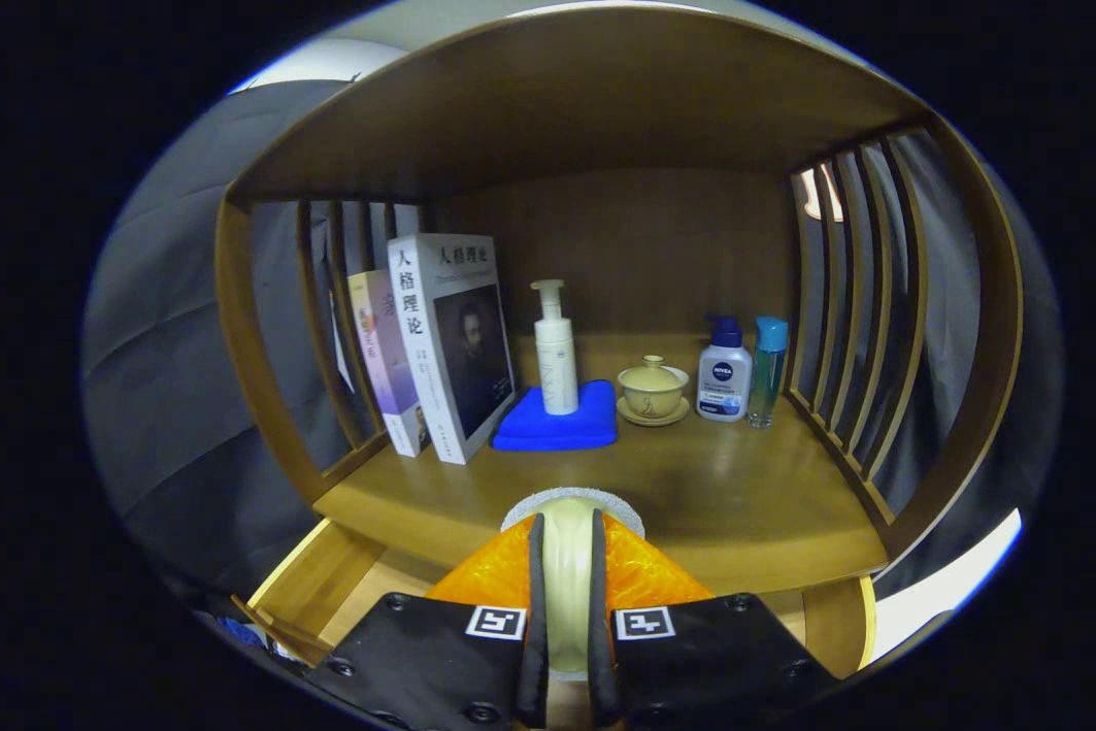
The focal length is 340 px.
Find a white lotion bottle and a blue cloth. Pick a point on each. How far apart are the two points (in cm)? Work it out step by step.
White lotion bottle: at (556, 359), depth: about 38.6 cm
Blue cloth: at (533, 431), depth: about 36.4 cm
Gap in the image plane: about 9.5 cm
Depth gap = 38.6 - 36.4 = 2.2 cm
Distance = sqrt(gap in the image plane^2 + depth gap^2) = sqrt(9.5^2 + 2.2^2) = 9.8 cm
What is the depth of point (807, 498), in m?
0.232
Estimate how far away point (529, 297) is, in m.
0.467
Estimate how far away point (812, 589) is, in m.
0.144
